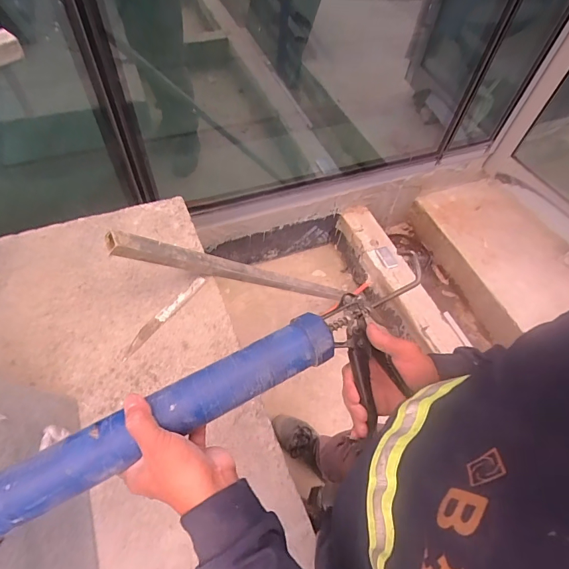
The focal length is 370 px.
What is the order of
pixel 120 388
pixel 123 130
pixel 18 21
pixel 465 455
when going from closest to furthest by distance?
pixel 465 455 → pixel 120 388 → pixel 123 130 → pixel 18 21

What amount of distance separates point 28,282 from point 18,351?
0.158 meters

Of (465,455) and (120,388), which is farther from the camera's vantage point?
(120,388)

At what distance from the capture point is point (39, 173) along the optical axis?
1.512 m

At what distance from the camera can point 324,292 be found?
4.263 feet

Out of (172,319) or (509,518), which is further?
(172,319)

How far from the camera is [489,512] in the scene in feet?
0.640

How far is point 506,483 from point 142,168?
114.7cm

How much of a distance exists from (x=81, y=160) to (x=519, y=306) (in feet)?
6.247

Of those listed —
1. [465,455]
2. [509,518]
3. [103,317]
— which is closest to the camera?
[509,518]

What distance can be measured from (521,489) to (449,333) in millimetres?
1277

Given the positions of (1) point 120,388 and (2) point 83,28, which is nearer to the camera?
(1) point 120,388

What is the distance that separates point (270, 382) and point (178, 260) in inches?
16.49

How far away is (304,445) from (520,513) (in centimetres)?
115.6

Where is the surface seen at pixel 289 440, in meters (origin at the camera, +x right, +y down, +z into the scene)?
(0.017, 0.535, 1.285)

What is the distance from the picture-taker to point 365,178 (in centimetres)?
157.3

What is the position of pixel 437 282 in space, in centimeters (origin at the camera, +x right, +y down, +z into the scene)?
(74.5, -0.8, 182.6)

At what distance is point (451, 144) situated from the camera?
1.644 metres

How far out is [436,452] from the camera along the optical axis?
0.873 ft

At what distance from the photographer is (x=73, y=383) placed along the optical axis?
68.6 centimetres

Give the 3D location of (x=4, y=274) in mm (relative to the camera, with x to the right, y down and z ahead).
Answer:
(-598, -21, 799)

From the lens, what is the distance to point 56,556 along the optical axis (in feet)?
1.578

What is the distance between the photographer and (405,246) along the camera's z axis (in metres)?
1.936
